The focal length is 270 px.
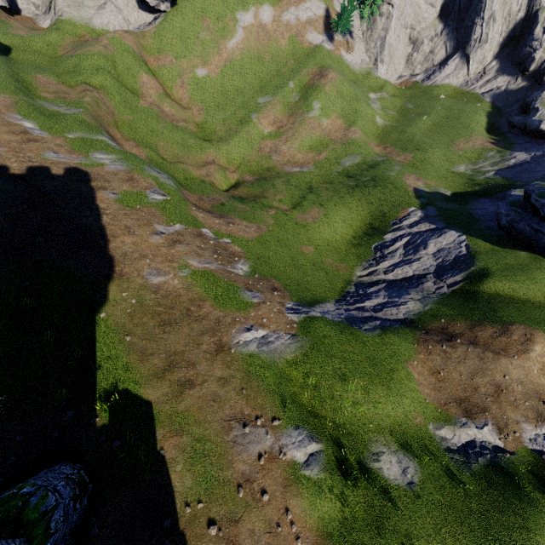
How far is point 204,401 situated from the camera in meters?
14.1

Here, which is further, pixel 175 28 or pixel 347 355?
pixel 175 28

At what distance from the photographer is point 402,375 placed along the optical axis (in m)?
18.2

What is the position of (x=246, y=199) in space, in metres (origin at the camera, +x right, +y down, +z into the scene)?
(-3.47, -9.72, 36.38)

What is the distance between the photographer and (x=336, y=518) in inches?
477

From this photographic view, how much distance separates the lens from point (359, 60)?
2276 inches

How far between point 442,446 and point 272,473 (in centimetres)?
1029

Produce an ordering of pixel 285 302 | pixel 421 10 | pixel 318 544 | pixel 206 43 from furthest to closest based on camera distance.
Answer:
pixel 421 10
pixel 206 43
pixel 285 302
pixel 318 544

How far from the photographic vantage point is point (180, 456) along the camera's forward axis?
1208 centimetres

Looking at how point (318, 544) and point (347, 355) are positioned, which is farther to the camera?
point (347, 355)

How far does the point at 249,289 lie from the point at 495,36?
72.0 meters

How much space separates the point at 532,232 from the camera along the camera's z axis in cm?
2698

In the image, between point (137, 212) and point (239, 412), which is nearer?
point (239, 412)

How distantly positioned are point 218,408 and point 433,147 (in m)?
52.2

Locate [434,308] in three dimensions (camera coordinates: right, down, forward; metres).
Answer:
(14.31, 3.19, 24.03)

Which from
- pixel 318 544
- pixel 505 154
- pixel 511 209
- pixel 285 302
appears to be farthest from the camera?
pixel 505 154

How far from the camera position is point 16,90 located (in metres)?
28.1

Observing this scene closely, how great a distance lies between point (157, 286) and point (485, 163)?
173 feet

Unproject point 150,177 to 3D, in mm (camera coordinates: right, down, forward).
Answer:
(-11961, -9293, 26672)

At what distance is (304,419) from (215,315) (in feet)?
27.4

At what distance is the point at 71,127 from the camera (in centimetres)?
2750

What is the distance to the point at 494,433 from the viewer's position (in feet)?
54.2

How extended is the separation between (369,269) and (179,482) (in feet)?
87.3
